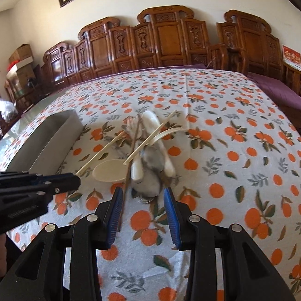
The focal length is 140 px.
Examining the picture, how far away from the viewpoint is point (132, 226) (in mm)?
149

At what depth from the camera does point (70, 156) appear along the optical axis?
25.7 cm

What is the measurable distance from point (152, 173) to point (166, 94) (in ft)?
0.918

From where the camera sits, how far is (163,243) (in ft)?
0.427

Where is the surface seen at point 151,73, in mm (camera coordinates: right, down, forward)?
(11, -357, 593)

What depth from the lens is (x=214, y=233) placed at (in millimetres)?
61

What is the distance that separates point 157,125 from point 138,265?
219 millimetres

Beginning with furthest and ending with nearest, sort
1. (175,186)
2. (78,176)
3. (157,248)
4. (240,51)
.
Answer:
1. (240,51)
2. (78,176)
3. (175,186)
4. (157,248)

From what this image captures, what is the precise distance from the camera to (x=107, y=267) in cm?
11.3

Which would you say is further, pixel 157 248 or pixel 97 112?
pixel 97 112

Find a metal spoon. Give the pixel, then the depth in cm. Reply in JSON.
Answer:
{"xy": [150, 180], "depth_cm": 17.8}

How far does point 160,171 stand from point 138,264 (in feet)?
0.410

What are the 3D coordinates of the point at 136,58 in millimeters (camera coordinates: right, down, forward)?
(-117, -877, 1157)

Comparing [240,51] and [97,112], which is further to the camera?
[240,51]

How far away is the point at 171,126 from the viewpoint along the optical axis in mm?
274

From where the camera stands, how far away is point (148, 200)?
17.2 centimetres

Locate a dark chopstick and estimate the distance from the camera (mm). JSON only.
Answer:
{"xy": [129, 166], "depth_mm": 186}

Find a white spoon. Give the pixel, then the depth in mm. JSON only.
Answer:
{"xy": [109, 171], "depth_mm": 190}

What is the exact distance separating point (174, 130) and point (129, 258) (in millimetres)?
199

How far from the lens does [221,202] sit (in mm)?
152
